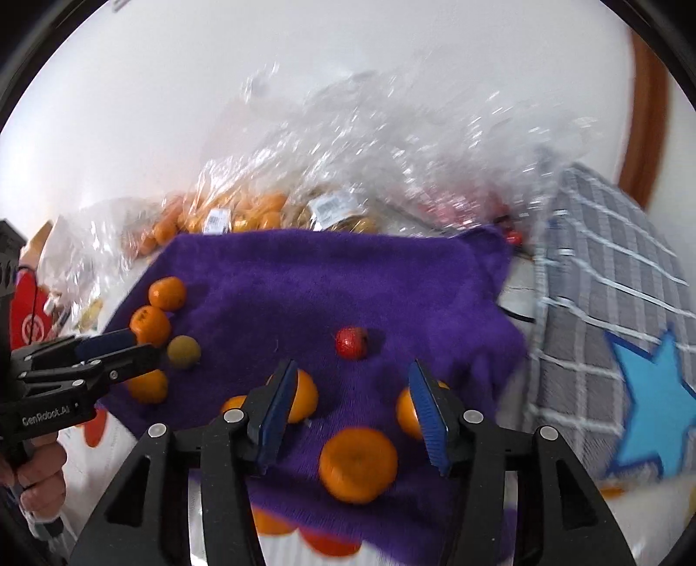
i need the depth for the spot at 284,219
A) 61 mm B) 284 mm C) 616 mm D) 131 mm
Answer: B) 284 mm
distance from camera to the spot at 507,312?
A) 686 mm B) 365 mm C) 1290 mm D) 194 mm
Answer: D) 194 mm
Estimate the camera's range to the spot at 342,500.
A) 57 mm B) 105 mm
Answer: B) 105 mm
